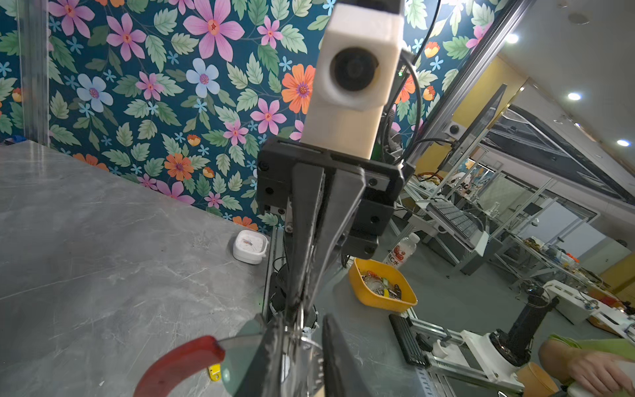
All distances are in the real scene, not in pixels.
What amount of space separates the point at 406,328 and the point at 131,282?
763 mm

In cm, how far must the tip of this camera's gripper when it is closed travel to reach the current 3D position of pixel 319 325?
56.0

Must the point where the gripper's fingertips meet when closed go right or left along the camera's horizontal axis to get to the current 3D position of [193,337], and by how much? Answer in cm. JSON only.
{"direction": "left", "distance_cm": 21.2}

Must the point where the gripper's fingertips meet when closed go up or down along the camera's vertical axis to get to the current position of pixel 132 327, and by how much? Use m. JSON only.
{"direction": "down", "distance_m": 0.159}

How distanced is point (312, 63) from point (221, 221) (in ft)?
1.683

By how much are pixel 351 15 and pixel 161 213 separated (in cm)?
68.4

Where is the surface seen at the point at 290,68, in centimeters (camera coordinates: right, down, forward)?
(-3.9, -33.5, 60.2)

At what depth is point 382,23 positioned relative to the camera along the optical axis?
89 millimetres

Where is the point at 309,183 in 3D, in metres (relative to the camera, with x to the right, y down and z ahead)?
(0.003, -0.010, 0.139)

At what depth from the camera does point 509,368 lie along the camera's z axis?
2.349 ft

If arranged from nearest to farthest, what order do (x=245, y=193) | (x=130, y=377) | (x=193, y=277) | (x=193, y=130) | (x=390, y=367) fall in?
(x=130, y=377), (x=193, y=277), (x=390, y=367), (x=193, y=130), (x=245, y=193)

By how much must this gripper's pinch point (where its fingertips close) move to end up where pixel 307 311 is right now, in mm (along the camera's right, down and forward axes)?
(2, -4, 7)

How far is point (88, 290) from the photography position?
1.322 feet

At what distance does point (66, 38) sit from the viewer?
1.808ft

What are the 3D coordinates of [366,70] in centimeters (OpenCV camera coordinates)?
(2.8, -5.6, 10.1)

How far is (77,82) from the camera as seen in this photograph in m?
0.596

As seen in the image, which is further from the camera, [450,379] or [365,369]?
[450,379]

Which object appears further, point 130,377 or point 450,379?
point 450,379

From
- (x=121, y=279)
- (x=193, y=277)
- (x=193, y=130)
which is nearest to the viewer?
(x=121, y=279)

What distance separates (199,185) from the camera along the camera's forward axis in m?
0.748

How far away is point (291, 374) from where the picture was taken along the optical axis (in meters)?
0.063

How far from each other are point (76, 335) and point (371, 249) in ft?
1.569

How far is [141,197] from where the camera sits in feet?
2.069

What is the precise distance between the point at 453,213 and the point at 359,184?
70.7 cm

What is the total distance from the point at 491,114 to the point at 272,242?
0.699 metres

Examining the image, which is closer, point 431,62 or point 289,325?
point 289,325

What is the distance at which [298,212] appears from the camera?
128 mm
